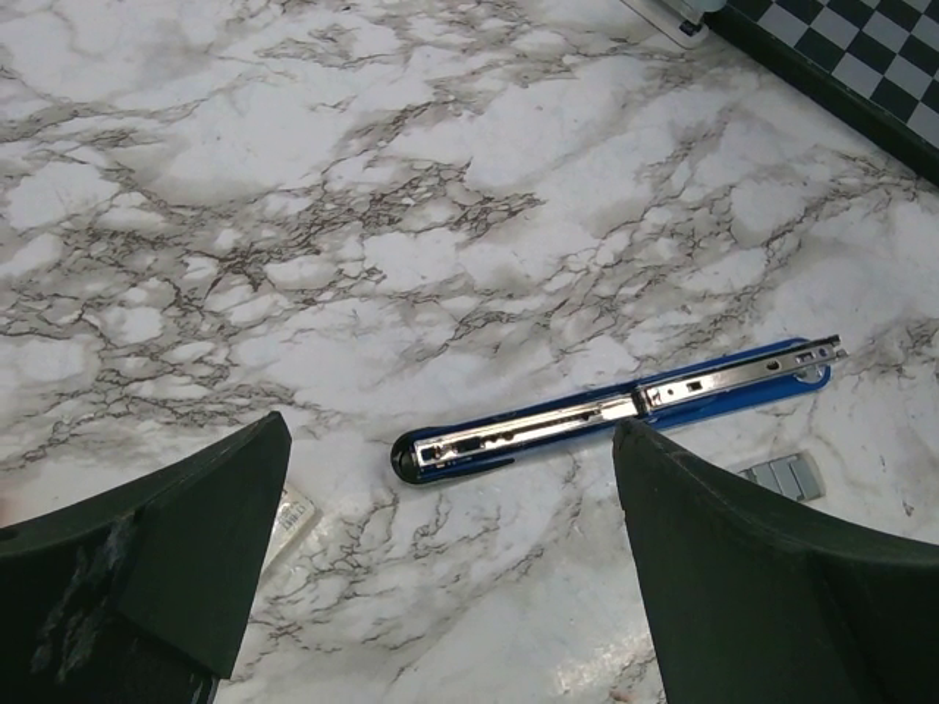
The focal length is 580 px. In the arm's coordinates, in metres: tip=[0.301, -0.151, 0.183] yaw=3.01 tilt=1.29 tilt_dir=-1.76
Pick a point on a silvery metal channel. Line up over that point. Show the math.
Silvery metal channel: pixel (800, 360)
Going straight down, the gripper lands at: (404, 518)
Error right in the image ≈ 0.234 m
Error up in the image ≈ 0.093 m
Image right, in the arm's axes = (cos(yaw), sin(yaw)) = (cos(3.01), sin(3.01)) = (-0.991, 0.131)
Image up, in the arm's axes = (-sin(yaw), cos(yaw)) = (-0.131, -0.991)
Move = error right × image right + error up × image up = 0.234 × (-0.991, 0.131) + 0.093 × (-0.131, -0.991) = (-0.244, -0.062) m
Goal = tip + move = (0.301, -0.151) + (-0.244, -0.062) = (0.057, -0.213) m
Length of the move = √((-0.244)² + (-0.062)²) = 0.252 m
Lined up already (within 0.02 m)? 0.252 ≥ 0.02, so no
